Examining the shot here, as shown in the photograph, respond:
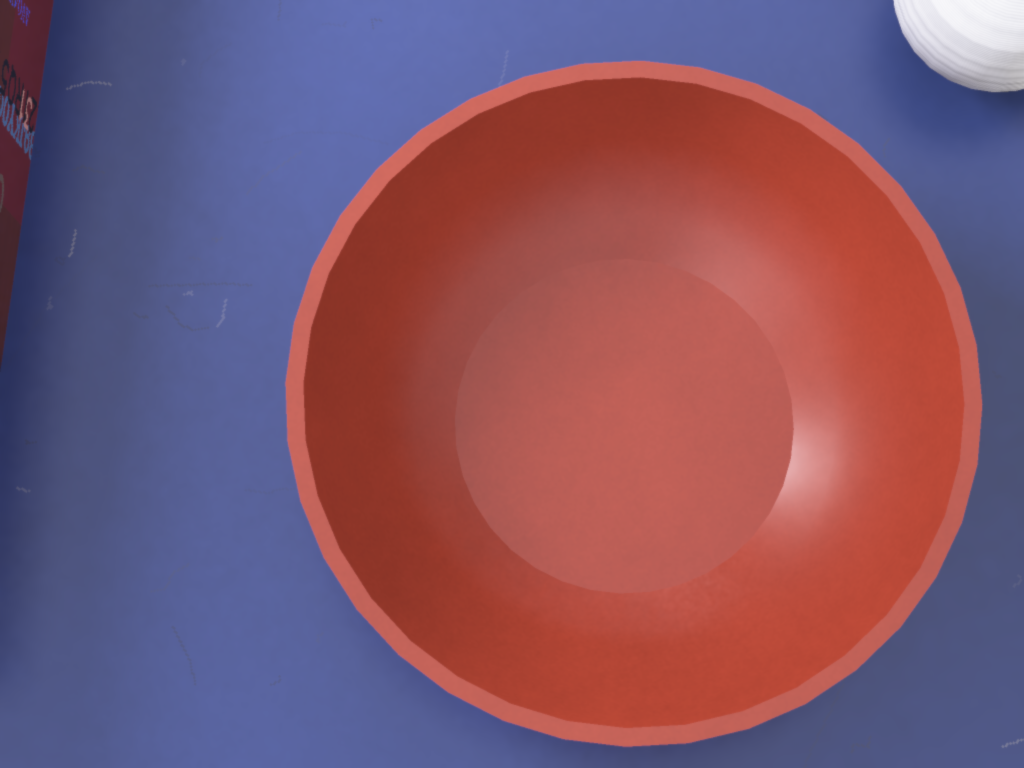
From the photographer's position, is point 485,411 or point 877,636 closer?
point 877,636

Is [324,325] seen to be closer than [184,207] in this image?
Yes

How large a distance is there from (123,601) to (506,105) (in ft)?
0.374

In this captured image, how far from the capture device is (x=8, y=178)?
392 millimetres

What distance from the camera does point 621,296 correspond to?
39.9cm

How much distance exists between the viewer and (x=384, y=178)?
1.217 feet

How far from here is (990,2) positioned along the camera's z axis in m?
0.376

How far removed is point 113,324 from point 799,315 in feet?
0.418

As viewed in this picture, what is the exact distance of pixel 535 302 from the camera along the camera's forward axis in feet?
1.308

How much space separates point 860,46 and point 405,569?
0.135 meters

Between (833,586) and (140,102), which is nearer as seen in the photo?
(833,586)

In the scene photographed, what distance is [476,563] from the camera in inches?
15.18

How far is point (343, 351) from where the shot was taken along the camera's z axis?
1.236 ft

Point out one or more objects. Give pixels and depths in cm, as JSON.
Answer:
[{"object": "bowl", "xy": [633, 403], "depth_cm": 39.5}]

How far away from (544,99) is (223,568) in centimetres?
10.3

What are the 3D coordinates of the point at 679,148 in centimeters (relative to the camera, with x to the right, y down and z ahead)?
(3.0, -4.2, 38.8)

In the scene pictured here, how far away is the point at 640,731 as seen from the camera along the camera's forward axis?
1.160 feet

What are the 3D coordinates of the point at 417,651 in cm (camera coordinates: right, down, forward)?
(-1.6, 4.4, 35.6)
